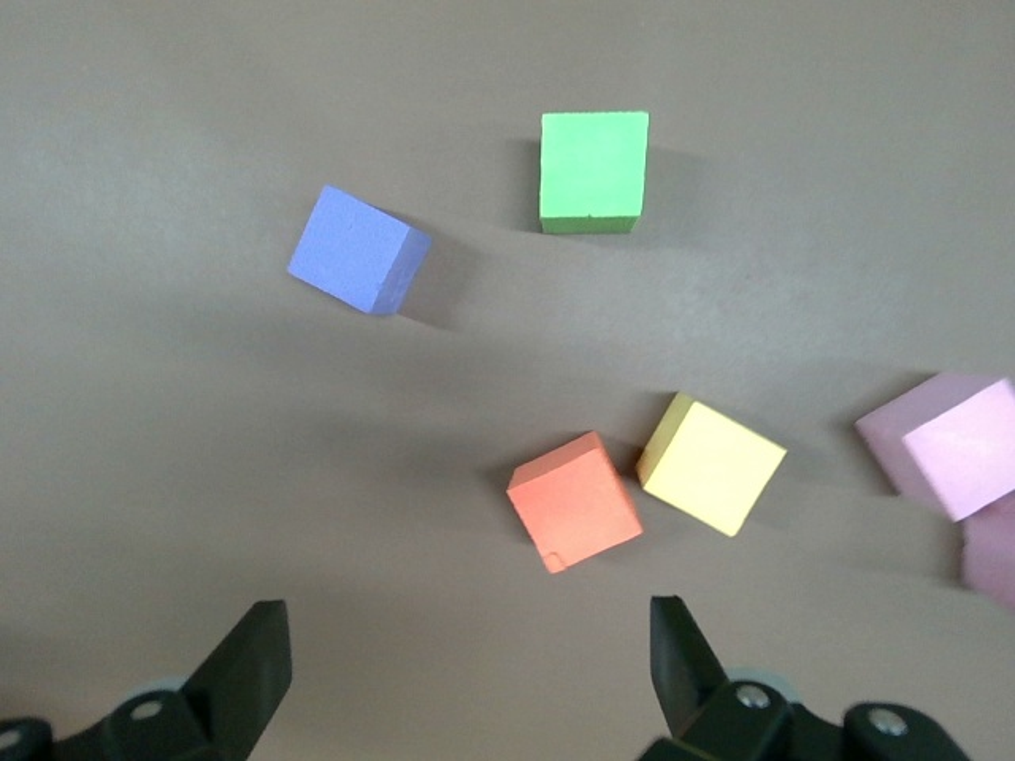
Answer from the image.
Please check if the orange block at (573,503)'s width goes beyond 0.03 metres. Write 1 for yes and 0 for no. 1
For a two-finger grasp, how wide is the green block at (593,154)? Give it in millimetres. About 58 millimetres.
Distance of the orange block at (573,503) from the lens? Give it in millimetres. About 372 millimetres.
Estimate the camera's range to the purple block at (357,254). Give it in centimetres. About 36.8 centimetres.
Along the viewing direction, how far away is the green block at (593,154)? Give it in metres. About 0.348 metres.
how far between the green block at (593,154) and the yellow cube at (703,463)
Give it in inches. About 7.4 inches.
